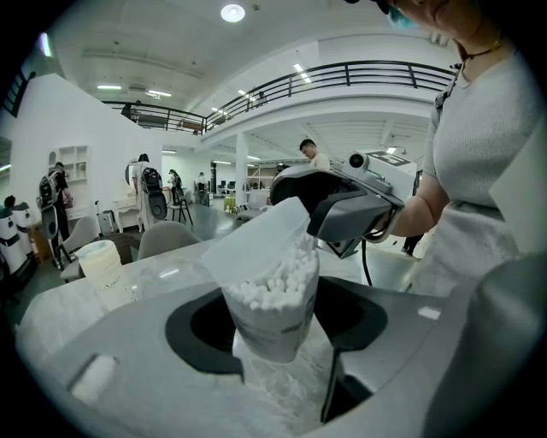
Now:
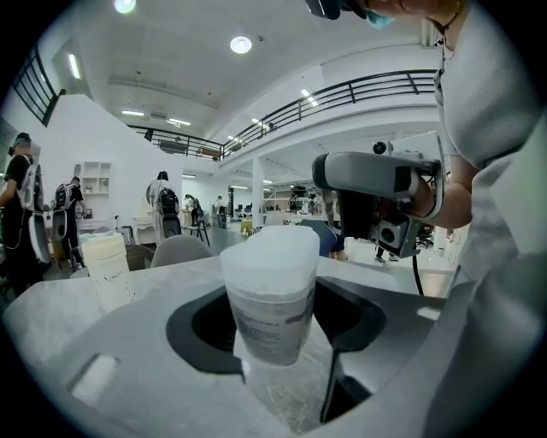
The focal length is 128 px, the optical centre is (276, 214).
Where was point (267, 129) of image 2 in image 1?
[254, 103]
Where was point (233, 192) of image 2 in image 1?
[216, 167]
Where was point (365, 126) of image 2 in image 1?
[357, 110]
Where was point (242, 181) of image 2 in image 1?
[225, 156]
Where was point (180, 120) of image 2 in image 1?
[160, 91]
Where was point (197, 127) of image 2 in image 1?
[179, 99]
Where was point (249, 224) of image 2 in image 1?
[233, 202]
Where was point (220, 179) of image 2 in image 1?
[202, 154]
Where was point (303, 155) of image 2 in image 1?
[290, 132]
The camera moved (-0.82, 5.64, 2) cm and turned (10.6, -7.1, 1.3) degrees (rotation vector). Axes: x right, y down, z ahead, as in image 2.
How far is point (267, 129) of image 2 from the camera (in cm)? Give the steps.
Match in image 1: (254, 103)
Lens distortion: too large to triangulate
Depth by eye ≈ 383.0 cm
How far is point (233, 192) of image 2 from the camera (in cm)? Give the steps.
Match in image 1: (216, 167)
Lens distortion: small
Without the rotation = (216, 167) rotated by (-10.6, 7.1, -1.3) degrees = (236, 195)
Disparity in x = 236 - 233 = 3 px, too small to triangulate
Depth by eye ≈ 624.5 cm
